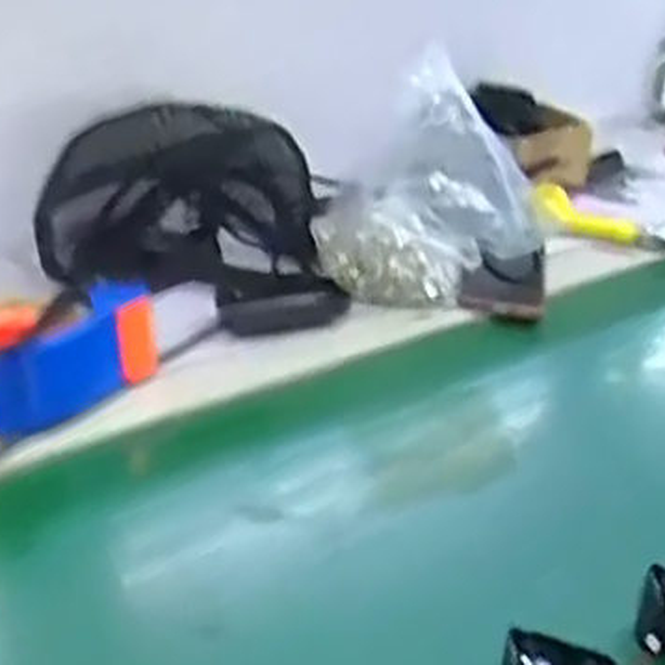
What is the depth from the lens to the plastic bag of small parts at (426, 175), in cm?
97.1
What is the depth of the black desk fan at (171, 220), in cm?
97.5
